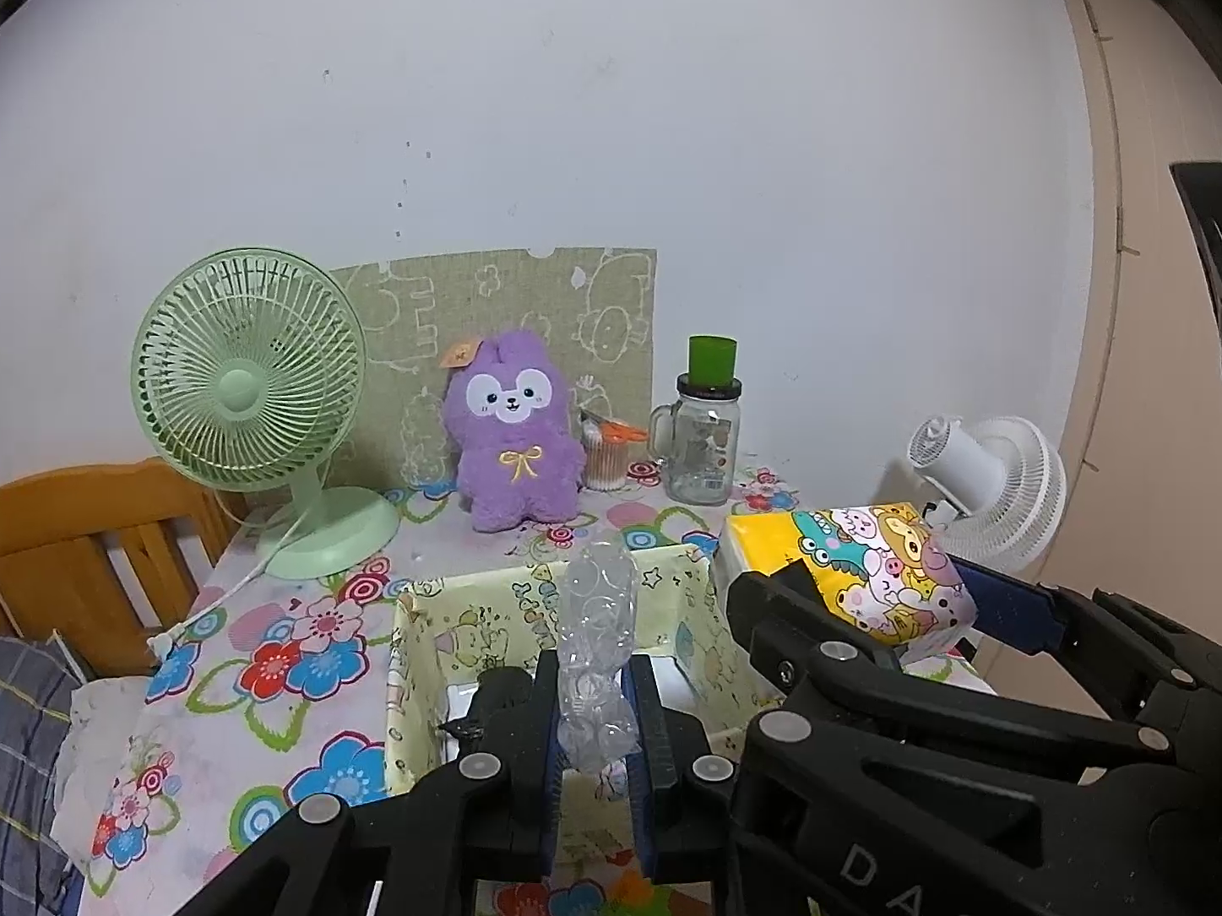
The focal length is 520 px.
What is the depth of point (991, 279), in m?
0.657
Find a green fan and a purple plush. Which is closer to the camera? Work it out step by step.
Green fan: at (251, 351), depth ≈ 32.4 cm
Purple plush: at (504, 412), depth ≈ 52.3 cm
Depths: 32.4 < 52.3
Answer: green fan
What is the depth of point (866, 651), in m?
0.084
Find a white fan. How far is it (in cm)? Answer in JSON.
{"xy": [1002, 473], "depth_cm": 61.2}
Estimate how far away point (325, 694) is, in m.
0.347
